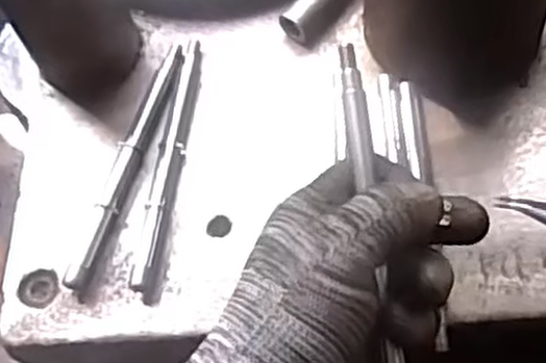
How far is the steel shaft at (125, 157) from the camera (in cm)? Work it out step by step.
Opposite edges: (180, 45), (71, 293)
Physical size ~ 15.6 cm
Apparent size = sqrt((180 - 71)**2 + (293 - 45)**2) = 271 px
Focal length ~ 800 px
Distance = focal length * physical size / apparent size = 800 * 15.6 / 271 = 46.1 cm
